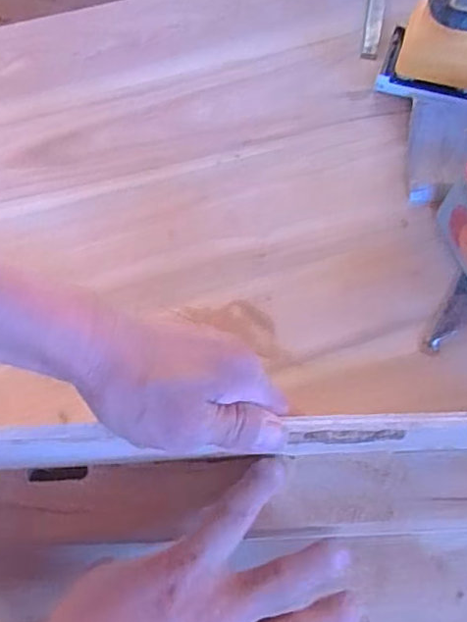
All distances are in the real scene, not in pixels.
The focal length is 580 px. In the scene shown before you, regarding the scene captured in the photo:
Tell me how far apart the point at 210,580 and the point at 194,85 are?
0.500 m

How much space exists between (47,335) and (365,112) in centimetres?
46.0

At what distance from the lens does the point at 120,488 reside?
1.210 ft

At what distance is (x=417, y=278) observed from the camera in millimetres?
509

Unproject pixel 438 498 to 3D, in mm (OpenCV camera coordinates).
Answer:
(123, 112, 373)

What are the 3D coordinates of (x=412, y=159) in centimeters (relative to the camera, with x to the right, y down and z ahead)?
(17.4, -14.8, 56.7)

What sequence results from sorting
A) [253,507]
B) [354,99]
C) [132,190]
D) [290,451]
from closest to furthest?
[253,507], [290,451], [132,190], [354,99]

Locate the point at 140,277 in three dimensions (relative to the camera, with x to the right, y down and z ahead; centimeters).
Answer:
(-8.1, -3.0, 50.3)

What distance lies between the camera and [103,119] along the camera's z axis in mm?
600

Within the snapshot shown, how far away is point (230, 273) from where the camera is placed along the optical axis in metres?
0.512

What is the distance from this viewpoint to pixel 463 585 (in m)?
0.405

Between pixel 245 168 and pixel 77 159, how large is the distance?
0.172 m

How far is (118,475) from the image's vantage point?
37.2 cm

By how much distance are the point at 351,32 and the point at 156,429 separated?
0.566 metres

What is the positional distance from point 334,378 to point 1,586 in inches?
10.71

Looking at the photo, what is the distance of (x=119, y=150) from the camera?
1.895ft

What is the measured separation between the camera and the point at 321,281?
0.510 metres

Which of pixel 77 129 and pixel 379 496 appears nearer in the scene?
pixel 379 496

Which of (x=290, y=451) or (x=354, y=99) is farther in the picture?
(x=354, y=99)

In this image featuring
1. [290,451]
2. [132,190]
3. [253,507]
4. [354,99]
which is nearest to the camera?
[253,507]

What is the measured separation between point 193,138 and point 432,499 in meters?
0.396

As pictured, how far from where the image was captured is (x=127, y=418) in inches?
11.44
